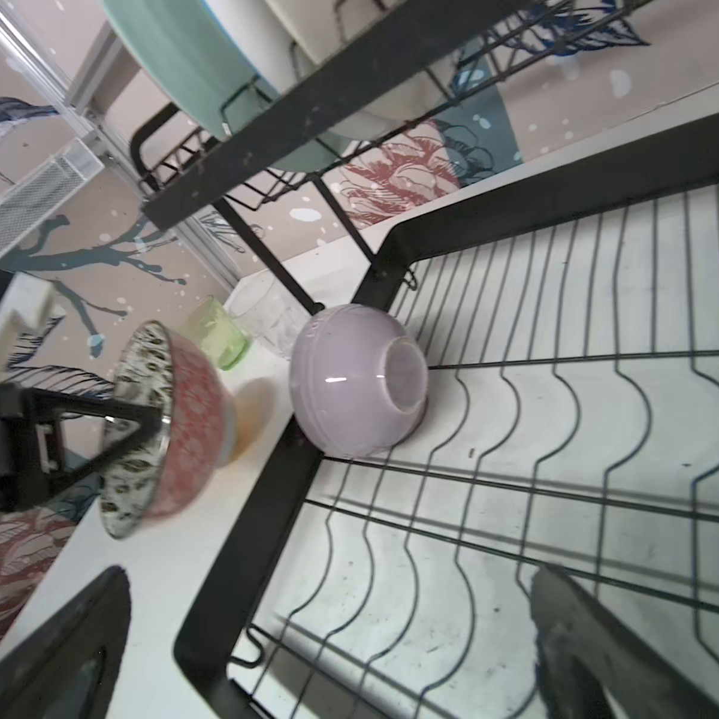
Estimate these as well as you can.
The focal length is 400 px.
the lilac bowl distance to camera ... 10.5 in.
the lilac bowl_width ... 3.9 in.
